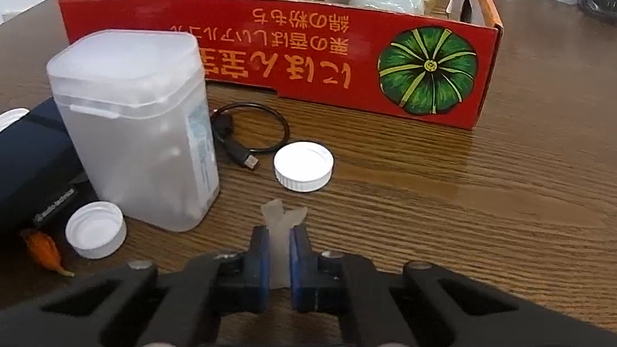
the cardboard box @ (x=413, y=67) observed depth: 22 centimeters
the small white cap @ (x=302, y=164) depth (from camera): 20 centimeters
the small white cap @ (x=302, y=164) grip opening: 3 centimeters
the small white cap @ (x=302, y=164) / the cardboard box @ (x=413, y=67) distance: 9 centimeters
